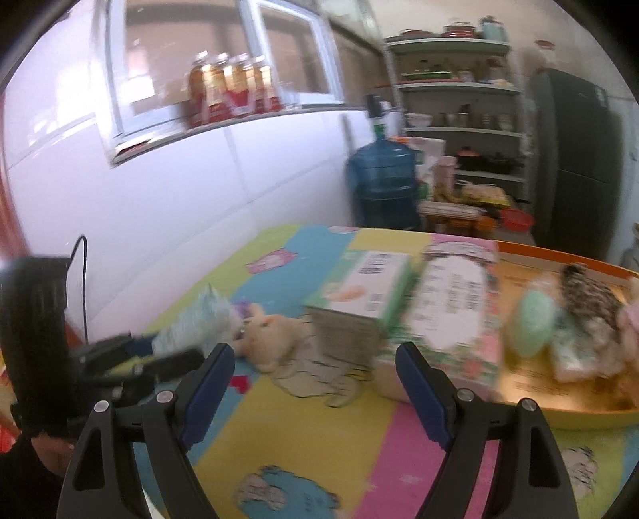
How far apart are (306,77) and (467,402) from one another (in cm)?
114.3

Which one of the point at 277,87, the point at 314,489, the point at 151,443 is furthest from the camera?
the point at 277,87

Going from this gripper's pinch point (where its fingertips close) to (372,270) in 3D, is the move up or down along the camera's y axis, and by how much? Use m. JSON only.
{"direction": "up", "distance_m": 0.044}

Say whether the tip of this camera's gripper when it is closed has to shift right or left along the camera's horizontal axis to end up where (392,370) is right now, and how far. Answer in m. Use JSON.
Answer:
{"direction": "right", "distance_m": 0.047}

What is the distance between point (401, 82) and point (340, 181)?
1255mm

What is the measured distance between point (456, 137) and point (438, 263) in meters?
2.034

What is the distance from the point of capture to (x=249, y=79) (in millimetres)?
429

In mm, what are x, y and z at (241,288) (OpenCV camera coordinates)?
(-115, 14, 361)

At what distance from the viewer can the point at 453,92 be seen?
51.56 inches

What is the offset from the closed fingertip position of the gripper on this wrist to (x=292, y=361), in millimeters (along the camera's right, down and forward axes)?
(-25, 43, 99)

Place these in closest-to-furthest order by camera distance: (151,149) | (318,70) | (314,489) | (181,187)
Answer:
1. (314,489)
2. (151,149)
3. (181,187)
4. (318,70)

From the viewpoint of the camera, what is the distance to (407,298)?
0.186 meters

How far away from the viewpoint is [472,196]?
105.7 centimetres

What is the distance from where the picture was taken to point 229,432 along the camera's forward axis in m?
0.173

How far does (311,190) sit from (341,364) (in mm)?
622

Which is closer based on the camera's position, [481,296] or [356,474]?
[356,474]

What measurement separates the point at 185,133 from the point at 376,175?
2.345 ft

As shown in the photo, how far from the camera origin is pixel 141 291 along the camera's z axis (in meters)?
0.340

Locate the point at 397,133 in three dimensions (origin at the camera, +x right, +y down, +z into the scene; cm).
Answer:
(59.7, -108.1, 151.0)

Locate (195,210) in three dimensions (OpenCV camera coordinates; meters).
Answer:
(-0.232, -0.131, 0.414)

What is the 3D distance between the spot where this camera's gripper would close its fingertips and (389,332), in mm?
62

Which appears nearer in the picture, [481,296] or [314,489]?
[314,489]

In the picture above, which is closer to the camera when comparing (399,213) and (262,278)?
(262,278)

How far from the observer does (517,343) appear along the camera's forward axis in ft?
0.478

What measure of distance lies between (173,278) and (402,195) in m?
0.831

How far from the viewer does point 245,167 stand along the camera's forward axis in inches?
19.59

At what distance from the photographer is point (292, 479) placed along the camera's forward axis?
0.133 m
